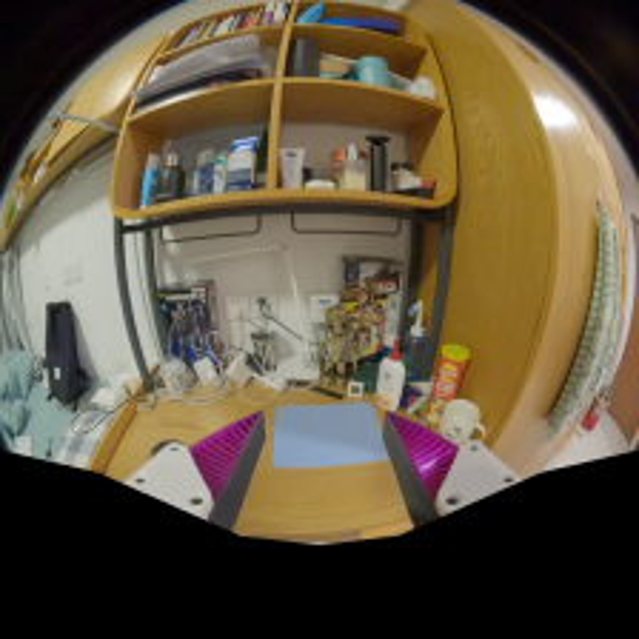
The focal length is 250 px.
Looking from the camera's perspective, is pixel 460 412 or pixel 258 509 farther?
pixel 460 412

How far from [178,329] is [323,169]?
0.69 m

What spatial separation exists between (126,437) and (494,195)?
1.08m

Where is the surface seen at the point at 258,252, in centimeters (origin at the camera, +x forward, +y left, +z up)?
(75.9, 19.6, 21.1)

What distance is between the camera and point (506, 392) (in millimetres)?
392

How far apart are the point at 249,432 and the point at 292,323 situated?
0.73 meters

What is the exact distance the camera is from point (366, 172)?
494 millimetres

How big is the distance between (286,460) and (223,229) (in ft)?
2.23

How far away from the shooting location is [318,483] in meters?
0.42

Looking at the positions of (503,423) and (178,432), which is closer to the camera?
(503,423)

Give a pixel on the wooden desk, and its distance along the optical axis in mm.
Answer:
[315, 514], 352 mm

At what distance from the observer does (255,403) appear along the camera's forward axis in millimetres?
662

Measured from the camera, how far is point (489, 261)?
443mm

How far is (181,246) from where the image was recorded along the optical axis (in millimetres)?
720

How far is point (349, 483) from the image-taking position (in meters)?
0.42

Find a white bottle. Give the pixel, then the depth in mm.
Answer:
(392, 377), 601 mm

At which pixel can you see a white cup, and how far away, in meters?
(463, 420), 0.478 meters

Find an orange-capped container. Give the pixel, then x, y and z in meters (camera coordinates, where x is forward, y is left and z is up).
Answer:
[449, 369], at (0.504, -0.292, -0.115)

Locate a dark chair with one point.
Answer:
(64, 349)

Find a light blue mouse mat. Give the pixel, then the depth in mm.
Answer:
(323, 437), 550 mm

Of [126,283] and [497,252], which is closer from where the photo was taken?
[497,252]

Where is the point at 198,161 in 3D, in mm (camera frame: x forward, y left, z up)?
(450, 289, 374)

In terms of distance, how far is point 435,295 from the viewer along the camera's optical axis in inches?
25.62
